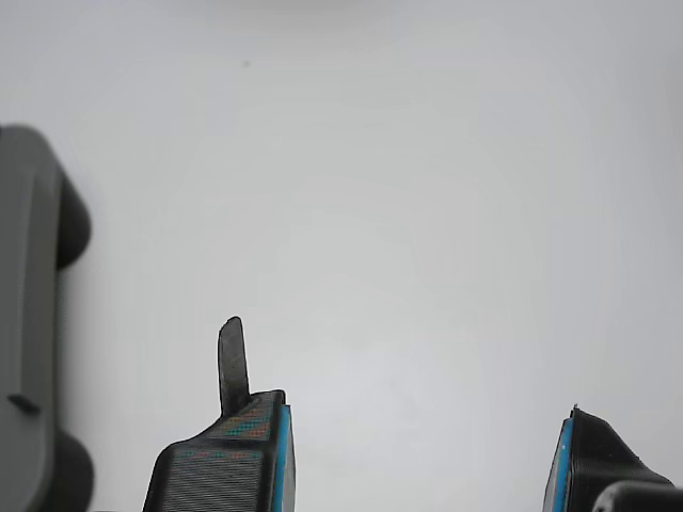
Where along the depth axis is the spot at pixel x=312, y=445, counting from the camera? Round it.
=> Approx. 28 centimeters.
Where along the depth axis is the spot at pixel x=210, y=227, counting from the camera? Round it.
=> Approx. 32 centimeters.
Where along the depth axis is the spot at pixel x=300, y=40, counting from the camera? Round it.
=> Approx. 37 centimeters.
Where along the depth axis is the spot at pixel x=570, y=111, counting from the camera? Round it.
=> Approx. 35 centimeters.
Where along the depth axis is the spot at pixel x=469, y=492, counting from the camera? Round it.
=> Approx. 27 centimeters.
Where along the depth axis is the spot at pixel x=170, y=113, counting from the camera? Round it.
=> Approx. 35 centimeters.
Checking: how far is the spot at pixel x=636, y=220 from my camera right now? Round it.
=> Approx. 32 centimeters.
